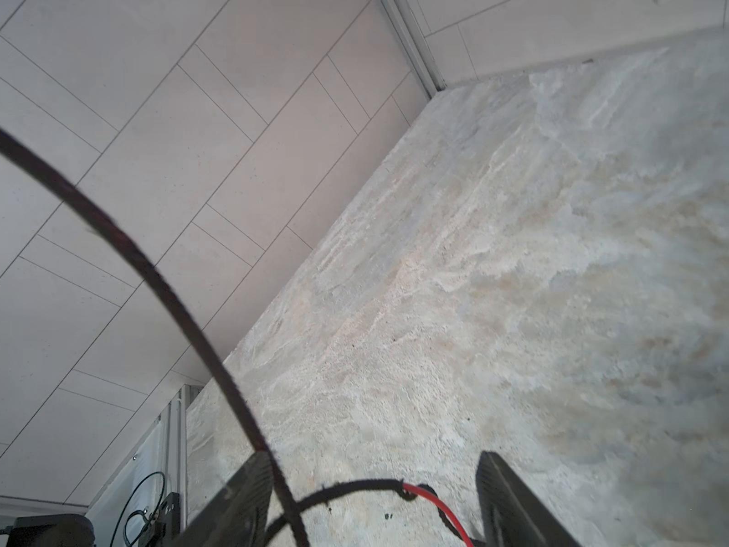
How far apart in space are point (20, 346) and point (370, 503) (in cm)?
57.0

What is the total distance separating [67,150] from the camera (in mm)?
434

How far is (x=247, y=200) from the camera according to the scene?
0.552 metres

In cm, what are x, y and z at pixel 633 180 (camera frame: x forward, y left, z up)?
(25.0, -21.9, 7.0)

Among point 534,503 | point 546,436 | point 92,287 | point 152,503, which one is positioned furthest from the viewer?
point 92,287

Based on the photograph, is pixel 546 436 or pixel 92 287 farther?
pixel 92 287

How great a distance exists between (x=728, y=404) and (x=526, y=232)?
0.566 ft

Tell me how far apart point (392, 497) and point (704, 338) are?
0.224m

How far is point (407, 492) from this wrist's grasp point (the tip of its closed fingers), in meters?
0.170

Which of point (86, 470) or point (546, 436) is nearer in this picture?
point (546, 436)

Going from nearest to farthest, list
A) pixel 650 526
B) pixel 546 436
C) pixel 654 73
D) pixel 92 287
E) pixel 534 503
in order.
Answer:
pixel 534 503
pixel 650 526
pixel 546 436
pixel 654 73
pixel 92 287

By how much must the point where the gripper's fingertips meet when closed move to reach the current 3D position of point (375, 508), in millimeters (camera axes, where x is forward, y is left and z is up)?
(143, -8, -119)

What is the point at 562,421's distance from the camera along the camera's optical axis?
190mm

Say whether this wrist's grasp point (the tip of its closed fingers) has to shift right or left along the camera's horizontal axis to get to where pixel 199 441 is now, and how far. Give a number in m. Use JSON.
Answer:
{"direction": "left", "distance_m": 0.249}

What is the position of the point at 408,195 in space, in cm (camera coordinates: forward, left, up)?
(45.4, -6.4, 10.4)

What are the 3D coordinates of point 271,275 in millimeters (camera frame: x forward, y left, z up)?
(605, 182, -6)

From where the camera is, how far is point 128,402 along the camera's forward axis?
0.557 metres

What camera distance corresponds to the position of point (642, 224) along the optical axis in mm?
227

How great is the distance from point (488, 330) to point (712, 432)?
0.134 m

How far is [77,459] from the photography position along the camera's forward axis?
1.784 feet

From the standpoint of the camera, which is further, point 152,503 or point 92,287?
point 92,287

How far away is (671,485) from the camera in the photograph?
14.6 centimetres

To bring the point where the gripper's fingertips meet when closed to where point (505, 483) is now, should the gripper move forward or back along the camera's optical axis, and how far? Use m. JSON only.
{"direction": "back", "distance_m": 0.020}

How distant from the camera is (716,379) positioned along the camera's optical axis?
0.517ft

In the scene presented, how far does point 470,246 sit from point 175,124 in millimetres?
461

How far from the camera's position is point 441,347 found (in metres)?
0.277

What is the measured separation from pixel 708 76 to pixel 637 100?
4.4 centimetres
